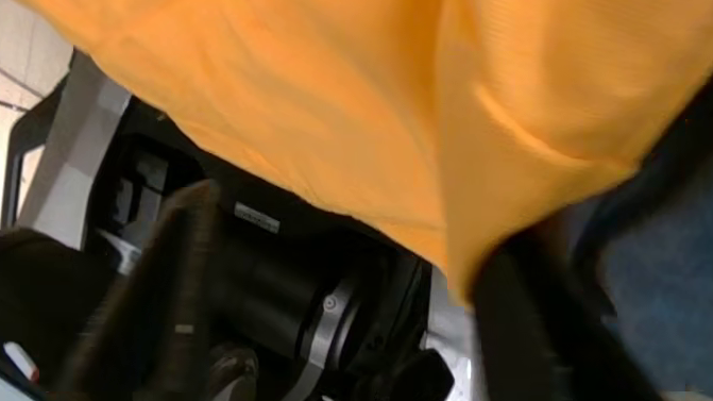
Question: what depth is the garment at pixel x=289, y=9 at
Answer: Roughly 136 millimetres from the viewpoint.

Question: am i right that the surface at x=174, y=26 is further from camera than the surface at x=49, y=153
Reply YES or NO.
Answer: NO

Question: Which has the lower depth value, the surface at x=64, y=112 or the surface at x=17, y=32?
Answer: The surface at x=64, y=112, I think.

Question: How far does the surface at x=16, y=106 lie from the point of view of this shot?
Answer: Around 936 millimetres.

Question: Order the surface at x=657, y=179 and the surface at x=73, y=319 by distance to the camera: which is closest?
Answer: The surface at x=657, y=179 is nearer the lens.

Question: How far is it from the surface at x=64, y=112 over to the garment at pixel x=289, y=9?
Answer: Somewhere around 536 millimetres.

